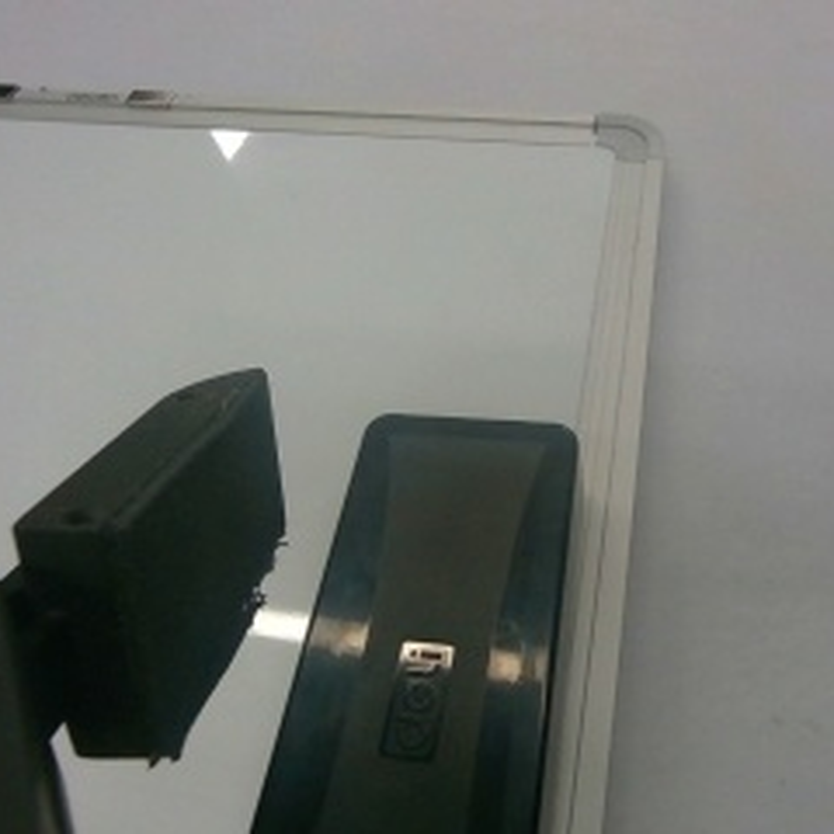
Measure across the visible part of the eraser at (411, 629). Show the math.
Real span ≈ 4.7 cm
Edge pixels: (309, 618), (554, 645)
Span in the image = sqrt((554 - 309)^2 + (645 - 618)^2) = 246 px
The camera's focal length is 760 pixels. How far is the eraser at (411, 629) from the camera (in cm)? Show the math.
Distance from the camera = focal length * real span / span in the image = 760 * 4.7 / 246 = 14.5 cm
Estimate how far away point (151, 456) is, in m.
0.076
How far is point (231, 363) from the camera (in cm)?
22.4
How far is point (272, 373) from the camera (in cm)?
22.1
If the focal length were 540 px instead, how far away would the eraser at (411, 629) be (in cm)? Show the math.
Distance from the camera = focal length * real span / span in the image = 540 * 4.7 / 246 = 10.3 cm
